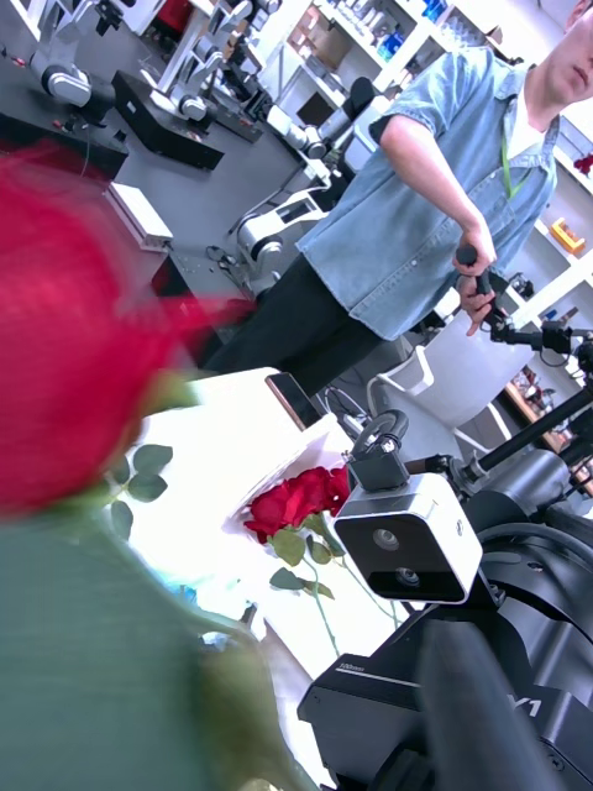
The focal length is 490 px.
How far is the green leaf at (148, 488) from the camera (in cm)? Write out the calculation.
True span ≈ 3.2 cm
Edges: (148, 475), (148, 501)
Apparent span = 501 − 475 = 26 px
Depth = focal length × true span ÷ apparent span = 490 × 3.2 ÷ 26 = 60.3 cm
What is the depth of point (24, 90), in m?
2.196
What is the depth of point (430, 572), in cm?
17.2
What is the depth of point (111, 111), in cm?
322.8
